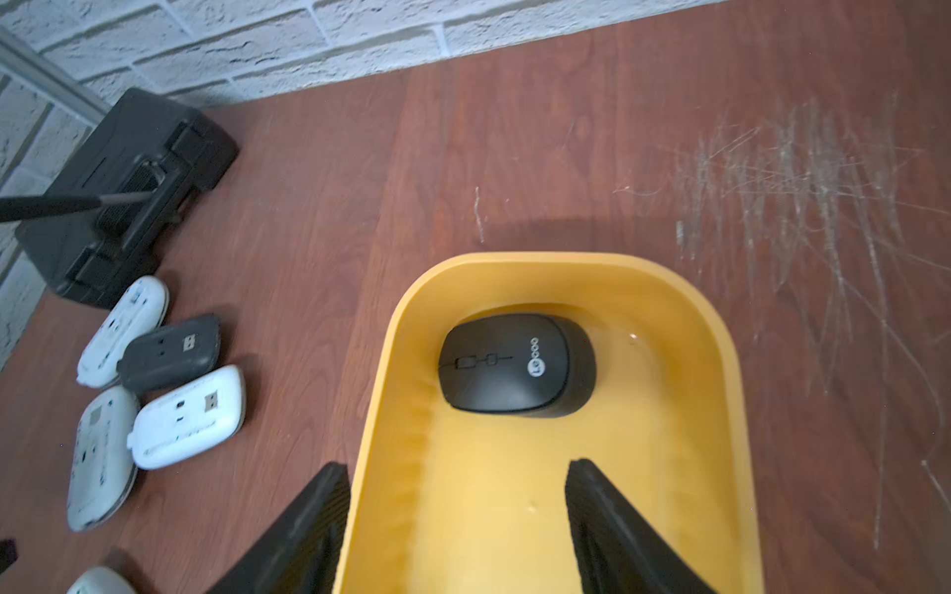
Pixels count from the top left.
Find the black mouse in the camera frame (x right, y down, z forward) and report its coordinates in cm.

[3.2, 4.0, 19.3]

